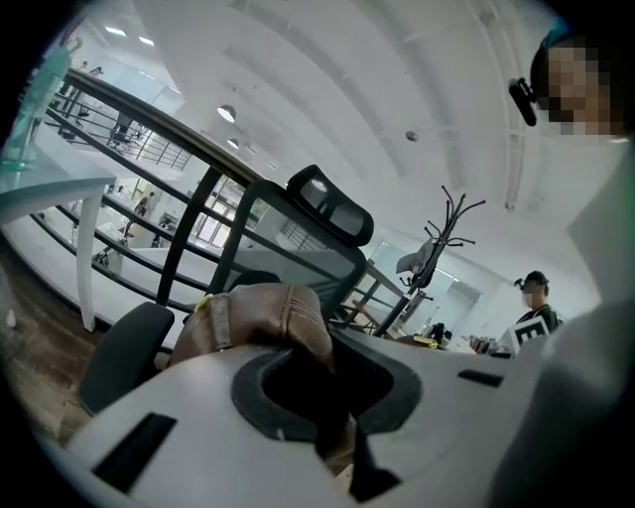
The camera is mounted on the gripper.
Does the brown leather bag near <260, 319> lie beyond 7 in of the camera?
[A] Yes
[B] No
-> B
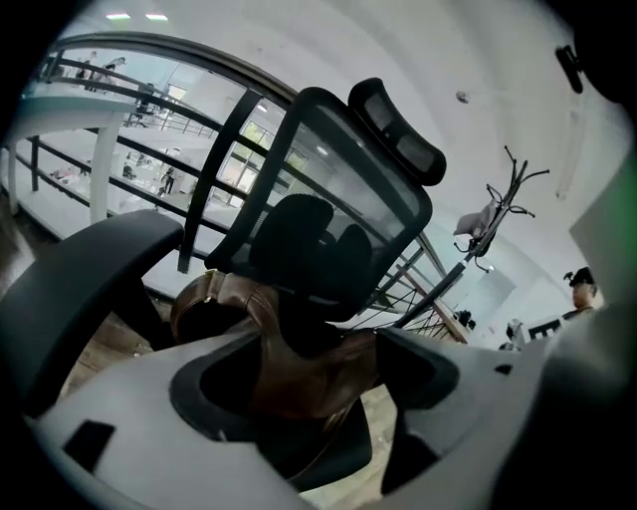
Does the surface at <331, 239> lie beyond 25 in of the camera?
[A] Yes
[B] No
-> B
